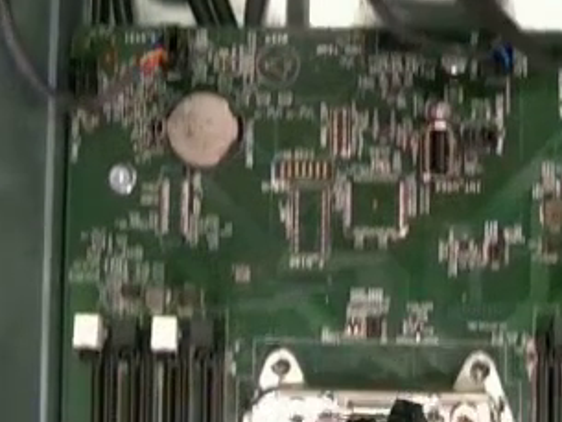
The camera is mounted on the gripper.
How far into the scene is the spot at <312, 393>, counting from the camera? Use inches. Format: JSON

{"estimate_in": 8}

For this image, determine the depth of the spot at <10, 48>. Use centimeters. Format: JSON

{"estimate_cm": 18}

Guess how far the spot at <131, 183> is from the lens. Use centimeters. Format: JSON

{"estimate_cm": 21}

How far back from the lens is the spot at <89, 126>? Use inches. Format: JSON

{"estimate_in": 8}

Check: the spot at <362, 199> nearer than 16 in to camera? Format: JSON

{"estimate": true}

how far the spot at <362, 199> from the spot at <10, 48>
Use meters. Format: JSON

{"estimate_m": 0.10}

